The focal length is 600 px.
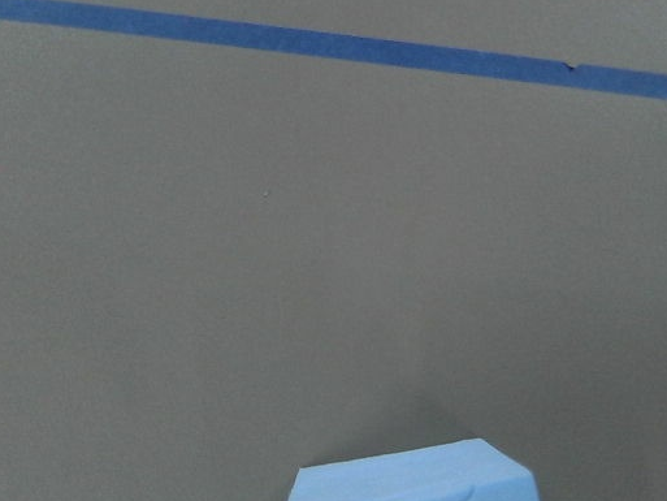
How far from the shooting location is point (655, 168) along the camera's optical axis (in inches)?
8.55

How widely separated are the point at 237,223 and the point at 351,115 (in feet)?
0.190

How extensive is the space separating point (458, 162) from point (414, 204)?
2.3cm

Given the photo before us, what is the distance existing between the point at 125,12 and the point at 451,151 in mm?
133

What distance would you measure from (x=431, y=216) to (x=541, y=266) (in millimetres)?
43

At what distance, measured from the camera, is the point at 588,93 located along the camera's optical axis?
0.730 feet

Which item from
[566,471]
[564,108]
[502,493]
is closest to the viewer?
[502,493]

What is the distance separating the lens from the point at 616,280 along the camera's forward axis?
211mm

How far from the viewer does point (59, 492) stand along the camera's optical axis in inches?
8.07

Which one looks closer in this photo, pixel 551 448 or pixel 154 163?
pixel 551 448

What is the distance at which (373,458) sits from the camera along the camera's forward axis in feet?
0.648

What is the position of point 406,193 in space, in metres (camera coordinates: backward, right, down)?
(-0.218, 0.026, -0.021)

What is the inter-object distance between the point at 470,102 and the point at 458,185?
1.27 inches

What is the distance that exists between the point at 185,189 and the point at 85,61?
0.062 meters

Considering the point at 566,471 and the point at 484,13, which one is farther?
the point at 484,13

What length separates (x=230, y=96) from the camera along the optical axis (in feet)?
0.742

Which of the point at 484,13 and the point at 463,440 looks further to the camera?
the point at 484,13

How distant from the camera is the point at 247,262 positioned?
216 mm

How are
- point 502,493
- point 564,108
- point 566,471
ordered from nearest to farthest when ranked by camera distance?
point 502,493, point 566,471, point 564,108

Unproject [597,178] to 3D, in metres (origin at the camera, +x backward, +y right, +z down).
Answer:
(-0.217, 0.097, -0.026)

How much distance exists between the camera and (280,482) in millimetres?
203

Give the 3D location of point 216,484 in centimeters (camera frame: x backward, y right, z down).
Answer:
(-20.4, -3.9, 7.9)

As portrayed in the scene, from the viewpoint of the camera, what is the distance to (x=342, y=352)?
0.210m
